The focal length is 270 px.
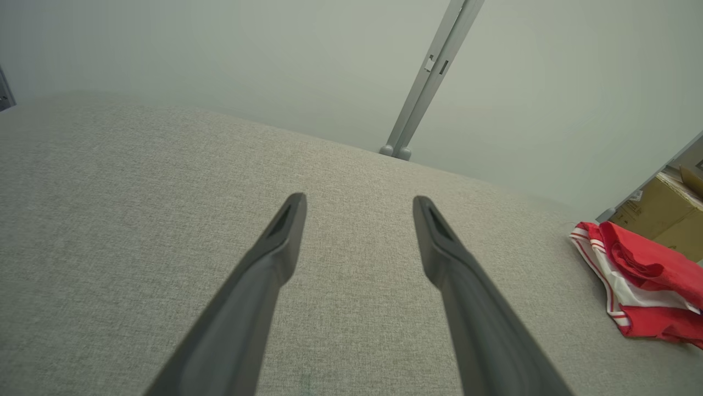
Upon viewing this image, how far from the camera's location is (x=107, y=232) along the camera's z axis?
0.199 metres

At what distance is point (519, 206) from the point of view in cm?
44.4

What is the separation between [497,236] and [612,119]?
69.0 centimetres

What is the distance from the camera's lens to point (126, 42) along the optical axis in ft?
1.669

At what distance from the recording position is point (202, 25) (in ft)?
1.654

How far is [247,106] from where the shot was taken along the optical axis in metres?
0.624

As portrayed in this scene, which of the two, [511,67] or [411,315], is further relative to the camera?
[511,67]

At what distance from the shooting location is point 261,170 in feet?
1.005

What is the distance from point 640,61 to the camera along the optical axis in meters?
0.602

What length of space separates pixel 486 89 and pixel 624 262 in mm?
461

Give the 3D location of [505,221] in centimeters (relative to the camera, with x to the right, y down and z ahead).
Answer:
(22.3, 4.5, 38.7)

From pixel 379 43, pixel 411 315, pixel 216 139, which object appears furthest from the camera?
pixel 379 43

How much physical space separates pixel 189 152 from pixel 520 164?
2.802 ft

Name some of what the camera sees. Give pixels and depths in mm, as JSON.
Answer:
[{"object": "garment", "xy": [643, 285], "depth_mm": 295}, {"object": "metal post", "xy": [425, 83], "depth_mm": 616}]

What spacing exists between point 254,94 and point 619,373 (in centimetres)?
72.8

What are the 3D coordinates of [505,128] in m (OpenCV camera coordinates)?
(0.413, -0.166, 0.714)

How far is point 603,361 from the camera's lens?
0.257 metres

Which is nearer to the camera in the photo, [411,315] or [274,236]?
[274,236]
